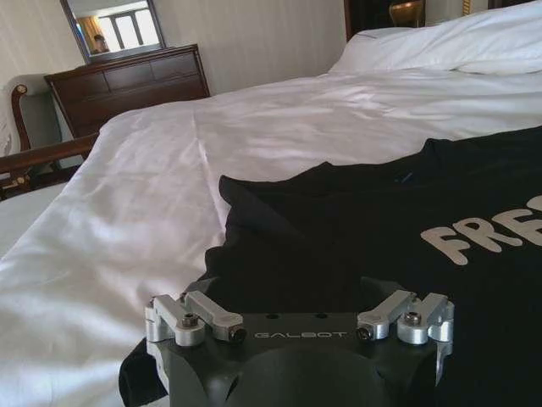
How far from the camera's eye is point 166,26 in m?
2.946

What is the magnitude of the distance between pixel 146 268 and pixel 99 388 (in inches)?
4.82

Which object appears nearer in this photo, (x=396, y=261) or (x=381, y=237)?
(x=396, y=261)

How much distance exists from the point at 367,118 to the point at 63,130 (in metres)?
2.945

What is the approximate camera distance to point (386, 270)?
0.249 metres

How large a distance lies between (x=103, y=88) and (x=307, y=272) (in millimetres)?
2884

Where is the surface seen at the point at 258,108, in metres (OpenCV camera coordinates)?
(-0.039, -0.282, 0.940)

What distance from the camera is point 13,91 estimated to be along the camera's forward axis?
221.7 centimetres

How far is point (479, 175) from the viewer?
37.5 centimetres

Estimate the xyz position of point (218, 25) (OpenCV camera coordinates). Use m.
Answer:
(-0.504, -1.684, 3.061)

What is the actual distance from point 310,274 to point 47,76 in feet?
9.788

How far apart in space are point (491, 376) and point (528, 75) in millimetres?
752

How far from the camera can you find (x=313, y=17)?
10.721 ft

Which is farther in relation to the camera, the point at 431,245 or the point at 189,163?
the point at 189,163

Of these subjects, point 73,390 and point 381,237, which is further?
point 381,237

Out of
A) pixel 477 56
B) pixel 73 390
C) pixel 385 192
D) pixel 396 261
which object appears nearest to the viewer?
pixel 73 390

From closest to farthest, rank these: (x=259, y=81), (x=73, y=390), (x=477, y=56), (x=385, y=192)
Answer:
1. (x=73, y=390)
2. (x=385, y=192)
3. (x=477, y=56)
4. (x=259, y=81)

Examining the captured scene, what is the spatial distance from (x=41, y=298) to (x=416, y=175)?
43.3 centimetres

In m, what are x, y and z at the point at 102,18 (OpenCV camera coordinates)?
(-1.430, -1.594, 2.773)

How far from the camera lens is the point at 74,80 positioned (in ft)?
8.273

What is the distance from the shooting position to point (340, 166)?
0.466m

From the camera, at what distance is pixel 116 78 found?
2.596 m

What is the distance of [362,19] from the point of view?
325.3 cm
